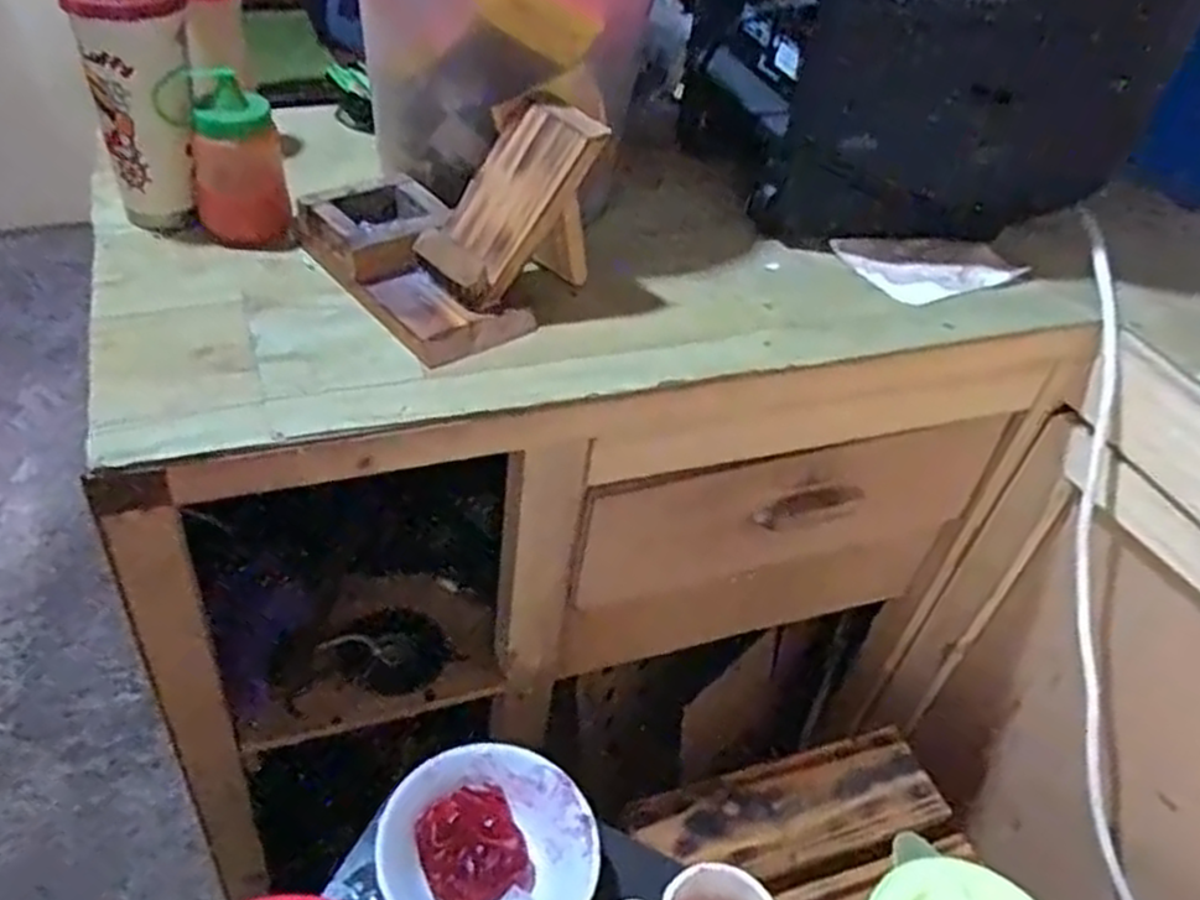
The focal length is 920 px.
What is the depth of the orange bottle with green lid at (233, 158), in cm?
75.1
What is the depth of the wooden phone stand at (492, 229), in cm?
69.9
